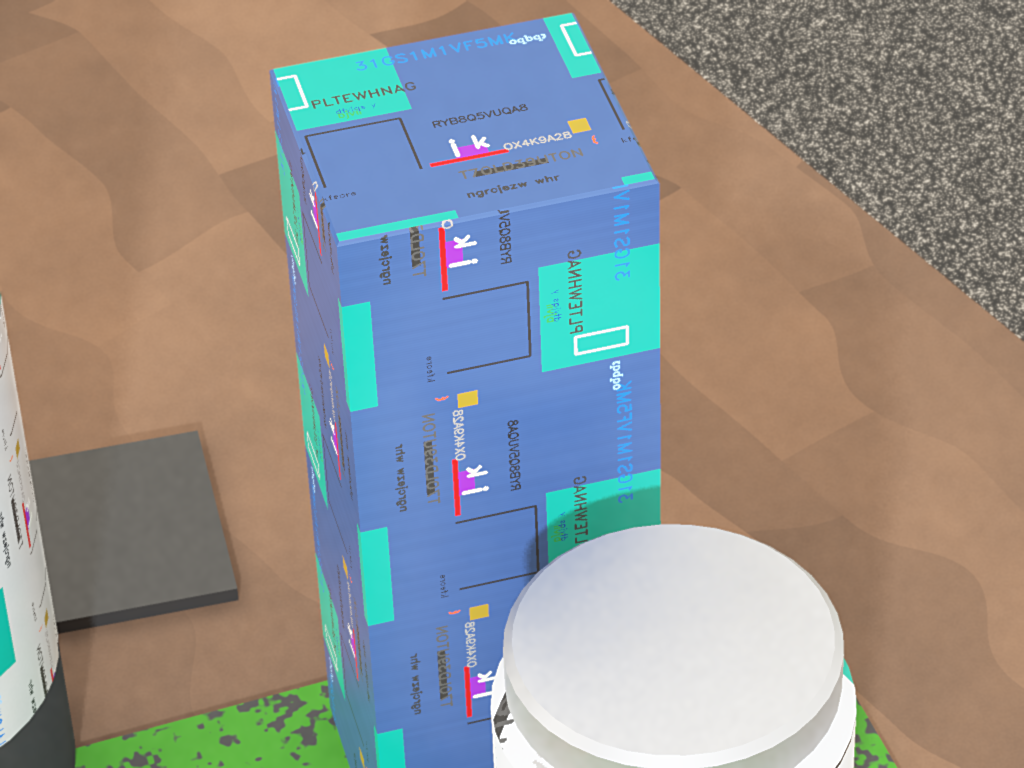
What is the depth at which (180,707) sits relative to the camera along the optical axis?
94.3 cm

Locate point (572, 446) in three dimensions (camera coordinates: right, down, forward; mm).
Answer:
(14, 14, 805)

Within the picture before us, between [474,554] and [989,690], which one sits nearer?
[474,554]

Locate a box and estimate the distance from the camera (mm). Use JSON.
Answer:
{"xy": [462, 356], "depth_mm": 778}

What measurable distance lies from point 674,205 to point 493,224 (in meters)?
0.346

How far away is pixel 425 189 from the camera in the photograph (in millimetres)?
761

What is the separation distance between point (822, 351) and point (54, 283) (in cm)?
23.7

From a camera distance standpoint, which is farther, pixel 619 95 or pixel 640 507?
pixel 619 95

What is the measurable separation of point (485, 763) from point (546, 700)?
118 millimetres

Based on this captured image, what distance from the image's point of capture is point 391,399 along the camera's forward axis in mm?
781

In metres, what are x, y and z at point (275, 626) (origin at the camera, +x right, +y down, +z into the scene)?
(-0.065, 0.067, 0.964)

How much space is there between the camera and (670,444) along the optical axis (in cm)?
101.5

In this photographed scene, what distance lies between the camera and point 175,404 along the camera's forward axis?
103.4 centimetres

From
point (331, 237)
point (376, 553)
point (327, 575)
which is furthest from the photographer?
point (327, 575)

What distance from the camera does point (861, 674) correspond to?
3.096 feet

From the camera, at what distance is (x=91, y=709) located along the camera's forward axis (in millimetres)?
943

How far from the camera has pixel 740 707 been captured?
750 millimetres

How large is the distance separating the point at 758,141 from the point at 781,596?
368mm
